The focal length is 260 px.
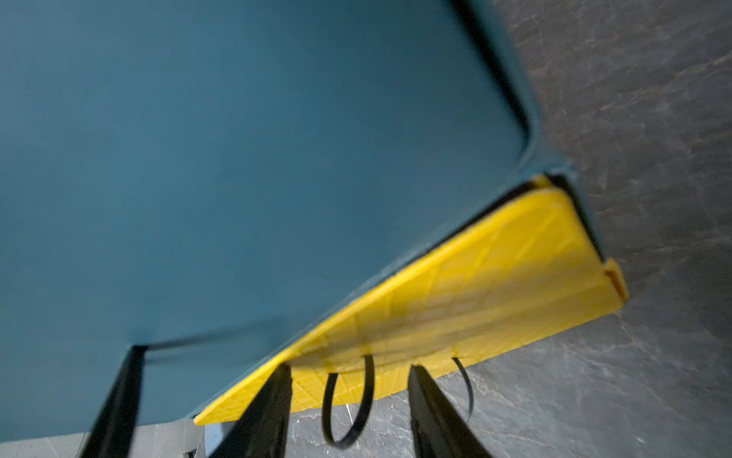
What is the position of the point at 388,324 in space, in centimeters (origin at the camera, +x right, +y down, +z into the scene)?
(1.1, 2.7, 7.9)

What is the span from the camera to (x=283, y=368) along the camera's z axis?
88 mm

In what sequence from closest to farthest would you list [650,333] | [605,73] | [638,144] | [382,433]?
1. [650,333]
2. [638,144]
3. [605,73]
4. [382,433]

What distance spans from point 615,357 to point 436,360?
0.088m

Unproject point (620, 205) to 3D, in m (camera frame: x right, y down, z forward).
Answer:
(0.151, -0.012, 0.144)

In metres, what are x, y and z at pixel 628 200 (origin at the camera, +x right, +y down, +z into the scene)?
(0.154, -0.015, 0.143)

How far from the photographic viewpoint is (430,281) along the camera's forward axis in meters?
0.061

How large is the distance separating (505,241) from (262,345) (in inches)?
2.76

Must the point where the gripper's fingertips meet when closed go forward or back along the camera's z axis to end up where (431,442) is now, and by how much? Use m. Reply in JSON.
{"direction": "back", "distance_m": 0.025}

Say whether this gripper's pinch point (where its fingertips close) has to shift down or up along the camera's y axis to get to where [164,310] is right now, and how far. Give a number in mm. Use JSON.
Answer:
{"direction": "up", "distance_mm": 35}

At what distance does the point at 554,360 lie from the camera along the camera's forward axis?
0.479 feet

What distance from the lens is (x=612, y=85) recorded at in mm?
164

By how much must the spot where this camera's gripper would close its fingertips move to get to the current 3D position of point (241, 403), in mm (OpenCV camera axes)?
(-51, 24, 22)

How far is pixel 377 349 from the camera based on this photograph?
9.7 cm

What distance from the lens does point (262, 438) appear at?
0.066m

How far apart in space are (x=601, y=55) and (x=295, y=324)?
0.249 meters

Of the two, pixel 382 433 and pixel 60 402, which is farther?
pixel 382 433

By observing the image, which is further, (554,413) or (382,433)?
(382,433)

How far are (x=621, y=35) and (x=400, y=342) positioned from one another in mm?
235

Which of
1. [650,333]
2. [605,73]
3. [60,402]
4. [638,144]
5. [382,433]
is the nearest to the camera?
[60,402]

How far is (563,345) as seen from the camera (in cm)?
14.5

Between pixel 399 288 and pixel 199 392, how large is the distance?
92 millimetres

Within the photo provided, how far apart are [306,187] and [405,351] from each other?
94mm

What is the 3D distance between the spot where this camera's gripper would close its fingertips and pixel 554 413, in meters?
0.126

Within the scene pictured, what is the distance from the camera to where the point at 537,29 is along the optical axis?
0.697ft

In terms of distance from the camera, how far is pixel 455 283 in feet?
0.210

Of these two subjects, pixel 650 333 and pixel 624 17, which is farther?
pixel 624 17
